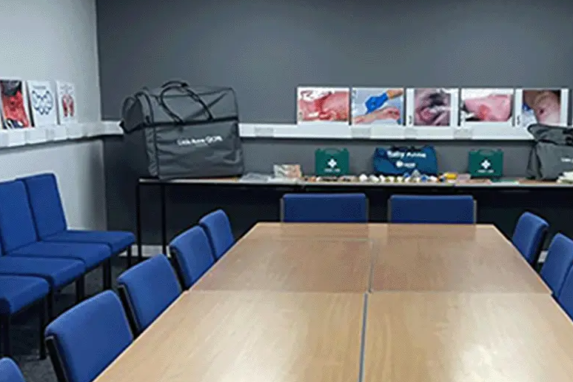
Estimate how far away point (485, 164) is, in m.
7.207
